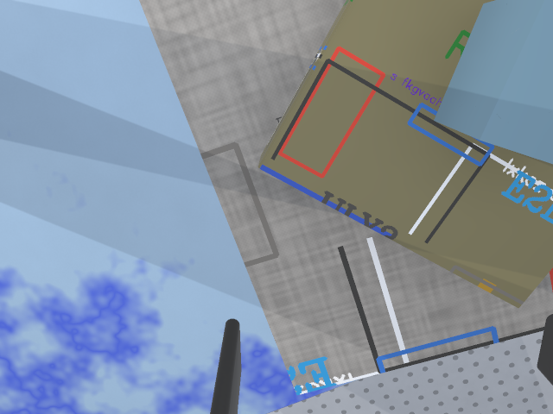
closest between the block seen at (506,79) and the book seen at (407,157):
the block
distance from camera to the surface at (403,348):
27 cm
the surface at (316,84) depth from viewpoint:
19 cm
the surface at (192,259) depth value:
25 cm
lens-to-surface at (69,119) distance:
23 cm
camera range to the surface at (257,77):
22 cm
